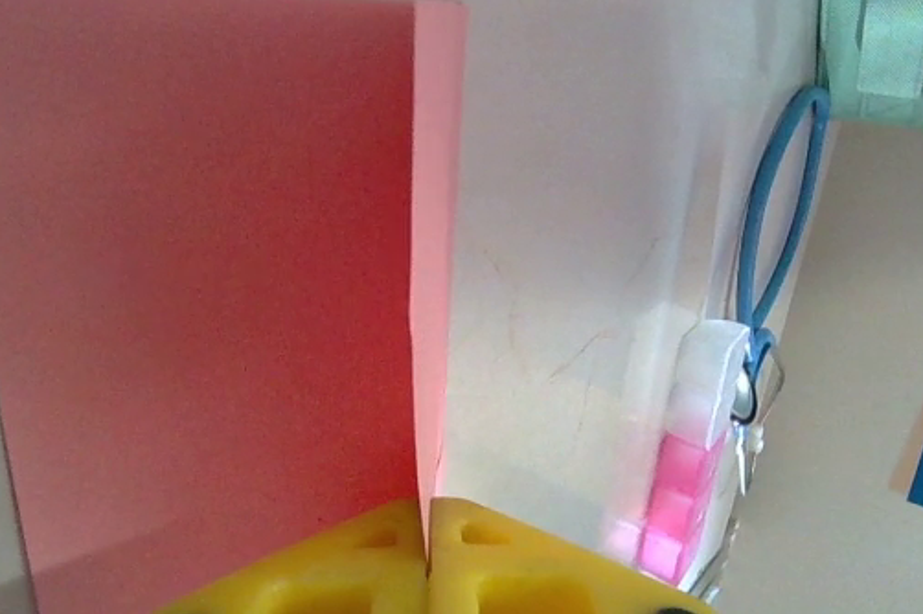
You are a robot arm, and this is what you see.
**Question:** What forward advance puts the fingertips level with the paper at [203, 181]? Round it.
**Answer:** Around 0.02 m.

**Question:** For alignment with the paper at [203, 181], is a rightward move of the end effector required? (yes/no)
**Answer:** No.

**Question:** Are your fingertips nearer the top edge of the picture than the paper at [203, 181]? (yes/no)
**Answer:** No.

